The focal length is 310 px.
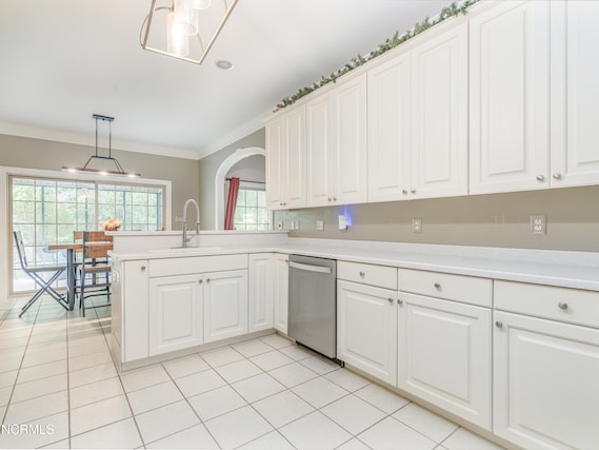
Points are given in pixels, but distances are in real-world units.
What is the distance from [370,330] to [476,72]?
1.73 meters

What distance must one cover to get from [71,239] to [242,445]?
5136mm

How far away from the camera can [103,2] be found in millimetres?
2108

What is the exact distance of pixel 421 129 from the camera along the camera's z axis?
81.8 inches

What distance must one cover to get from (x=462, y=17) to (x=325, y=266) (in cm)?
183

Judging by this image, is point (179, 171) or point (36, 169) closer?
point (36, 169)

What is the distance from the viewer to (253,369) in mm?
2361

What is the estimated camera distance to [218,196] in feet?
18.5

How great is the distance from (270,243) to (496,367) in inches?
96.9

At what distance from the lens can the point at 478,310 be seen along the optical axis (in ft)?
5.12

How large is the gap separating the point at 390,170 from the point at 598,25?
1.22 m

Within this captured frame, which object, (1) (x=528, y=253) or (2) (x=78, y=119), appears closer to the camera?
(1) (x=528, y=253)

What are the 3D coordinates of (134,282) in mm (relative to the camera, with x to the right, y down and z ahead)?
(-1248, 437, 2297)

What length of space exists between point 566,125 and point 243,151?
4003 millimetres

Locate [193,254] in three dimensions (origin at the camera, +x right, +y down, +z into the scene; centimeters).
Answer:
(-89, 25, 255)

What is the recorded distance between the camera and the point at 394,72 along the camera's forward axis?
87.7 inches

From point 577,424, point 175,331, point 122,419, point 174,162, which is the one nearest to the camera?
point 577,424

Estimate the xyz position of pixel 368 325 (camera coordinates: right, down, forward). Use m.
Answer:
(0.47, 0.68, 2.10)

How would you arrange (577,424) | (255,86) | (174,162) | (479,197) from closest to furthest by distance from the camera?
(577,424) < (479,197) < (255,86) < (174,162)

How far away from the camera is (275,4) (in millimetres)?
2137

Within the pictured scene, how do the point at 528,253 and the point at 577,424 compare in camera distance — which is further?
the point at 528,253

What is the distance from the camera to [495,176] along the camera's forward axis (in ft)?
5.81

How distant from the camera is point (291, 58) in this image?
2.82m
